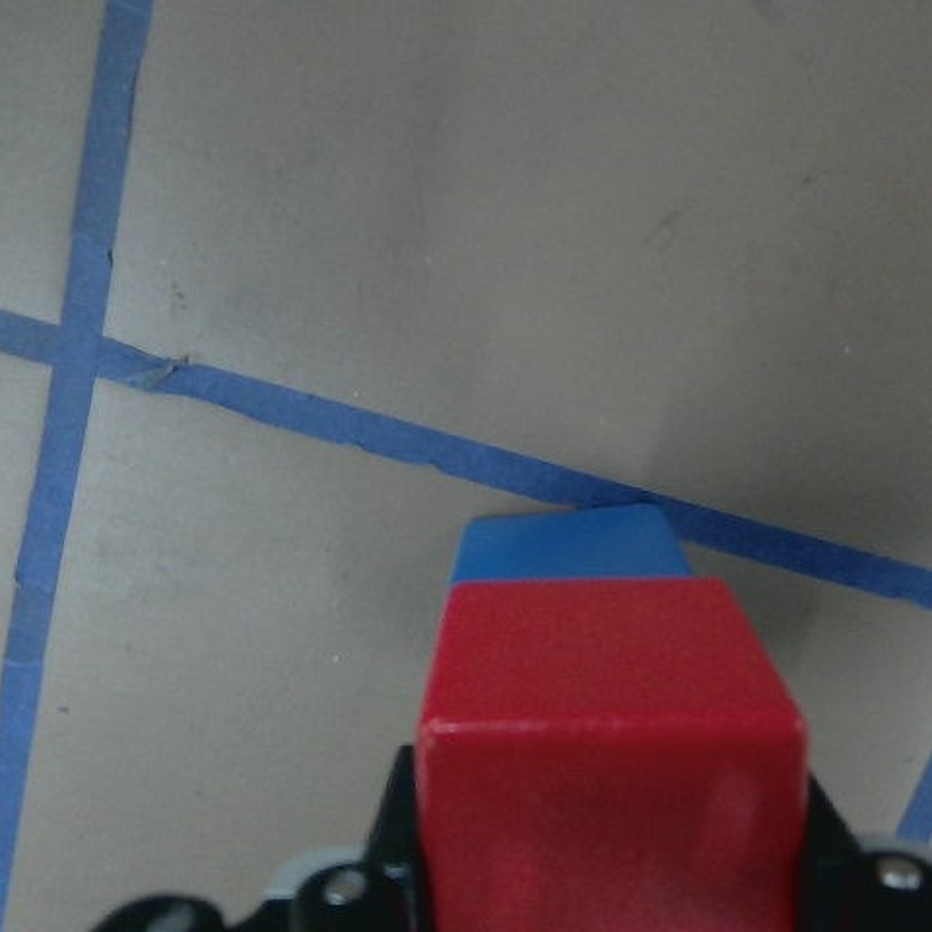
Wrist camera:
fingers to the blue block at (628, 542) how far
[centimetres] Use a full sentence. Right now, the blue block at (628, 542) is 5.5cm from the gripper tips.
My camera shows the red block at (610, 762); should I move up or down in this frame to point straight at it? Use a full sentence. Pointing the TCP at the red block at (610, 762) means moving it in the image up.
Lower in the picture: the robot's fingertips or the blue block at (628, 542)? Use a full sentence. The robot's fingertips are lower in the picture.
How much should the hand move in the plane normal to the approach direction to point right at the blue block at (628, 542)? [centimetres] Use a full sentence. The in-plane displacement from the gripper axis to the blue block at (628, 542) amounts to 1.0cm right and 3.8cm up.
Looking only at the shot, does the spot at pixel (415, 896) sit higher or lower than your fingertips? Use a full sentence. In the shot, the spot at pixel (415, 896) appears lower than the fingertips.
